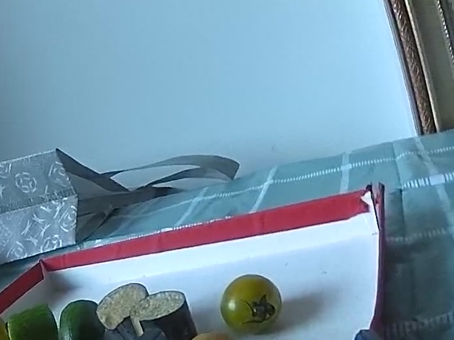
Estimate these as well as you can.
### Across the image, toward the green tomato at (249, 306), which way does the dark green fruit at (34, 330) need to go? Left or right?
Right.

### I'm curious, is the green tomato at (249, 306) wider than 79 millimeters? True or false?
False.

